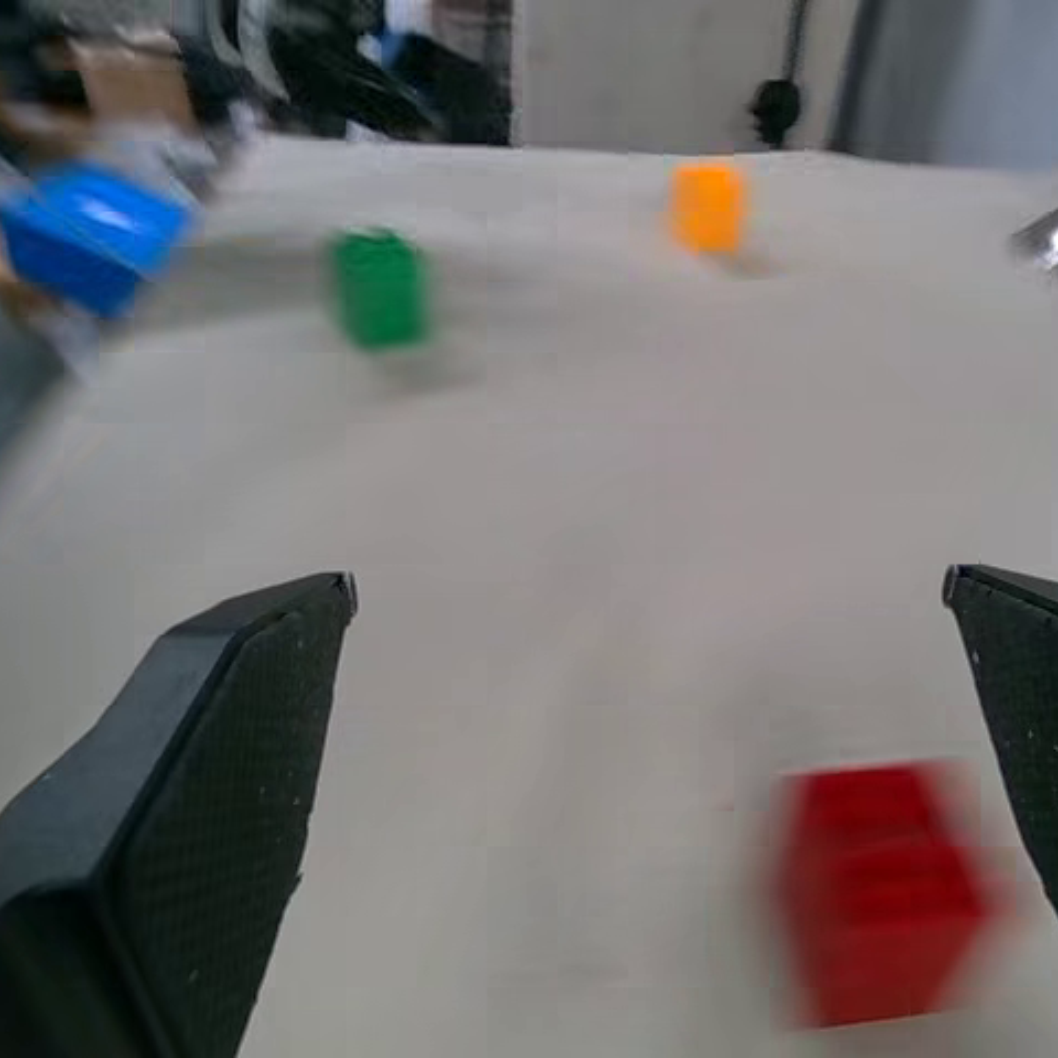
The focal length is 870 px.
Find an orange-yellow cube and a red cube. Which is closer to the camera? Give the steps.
Orange-yellow cube: pixel (708, 188), depth: about 48.0 cm
Red cube: pixel (884, 909), depth: about 14.4 cm
Comparison: 14.4 < 48.0
Answer: red cube
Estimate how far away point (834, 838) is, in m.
0.155
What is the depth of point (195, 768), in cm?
6.3
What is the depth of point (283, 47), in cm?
37.8
